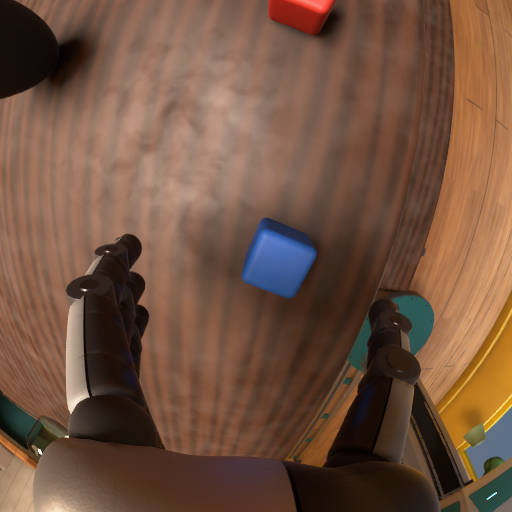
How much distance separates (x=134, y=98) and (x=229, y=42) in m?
0.085

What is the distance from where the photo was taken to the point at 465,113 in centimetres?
72.1

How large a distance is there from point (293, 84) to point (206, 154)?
0.270 feet

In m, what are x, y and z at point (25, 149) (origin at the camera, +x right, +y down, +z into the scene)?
(-0.243, -0.112, 0.158)

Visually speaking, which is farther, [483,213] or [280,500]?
[483,213]

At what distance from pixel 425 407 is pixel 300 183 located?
3.051 ft

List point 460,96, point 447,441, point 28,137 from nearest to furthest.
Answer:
point 28,137 → point 447,441 → point 460,96

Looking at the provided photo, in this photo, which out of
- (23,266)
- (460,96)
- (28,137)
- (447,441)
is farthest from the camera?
(460,96)

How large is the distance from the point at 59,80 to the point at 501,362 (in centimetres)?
240.6

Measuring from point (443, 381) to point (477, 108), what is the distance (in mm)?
1944

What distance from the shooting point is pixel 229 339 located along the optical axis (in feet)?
0.749

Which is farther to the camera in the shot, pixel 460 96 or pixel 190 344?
pixel 460 96

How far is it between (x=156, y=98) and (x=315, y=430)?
85.95 inches

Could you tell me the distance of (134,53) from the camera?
13.2cm

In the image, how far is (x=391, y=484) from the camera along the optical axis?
0.025 m

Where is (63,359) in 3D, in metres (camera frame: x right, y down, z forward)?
(-0.296, 0.159, 0.270)

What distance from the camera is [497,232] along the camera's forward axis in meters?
0.928

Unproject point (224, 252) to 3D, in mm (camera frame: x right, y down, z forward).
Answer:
(-25, -3, 194)

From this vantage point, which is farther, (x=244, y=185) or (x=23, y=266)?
(x=23, y=266)

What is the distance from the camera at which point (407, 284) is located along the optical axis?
20.55 inches

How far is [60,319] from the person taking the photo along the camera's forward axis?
237 mm

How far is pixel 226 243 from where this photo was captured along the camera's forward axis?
0.627ft

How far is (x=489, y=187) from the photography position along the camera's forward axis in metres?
0.842
